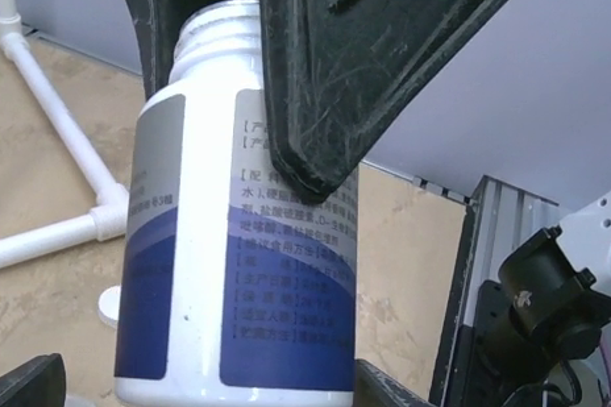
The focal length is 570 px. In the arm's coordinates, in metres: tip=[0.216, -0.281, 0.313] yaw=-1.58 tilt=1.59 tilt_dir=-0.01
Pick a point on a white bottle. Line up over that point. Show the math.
White bottle: pixel (236, 308)
Where the gripper would land: (201, 369)
Gap right in the picture ≈ 0.001 m
Gap up in the picture ≈ -0.019 m (measured in the arm's xy plane; from this camera angle, the point appears above the landing spot)
Picture right, in the arm's axes = (cos(yaw), sin(yaw)) = (cos(-1.58), sin(-1.58)) = (-0.009, -1.000)
Picture up, in the arm's axes = (-sin(yaw), cos(yaw)) = (1.000, -0.009)
Move = gap right × picture right + gap up × picture up = 0.001 × (-0.009, -1.000) + (-0.019) × (1.000, -0.009) = (-0.019, -0.001) m
New position = tip + move = (0.216, -0.281) + (-0.019, -0.001) = (0.197, -0.282) m
Length of the move = √((-0.019)² + (-0.001)²) = 0.019 m
Lined up to begin with (within 0.02 m)? 0.019 < 0.02, so yes
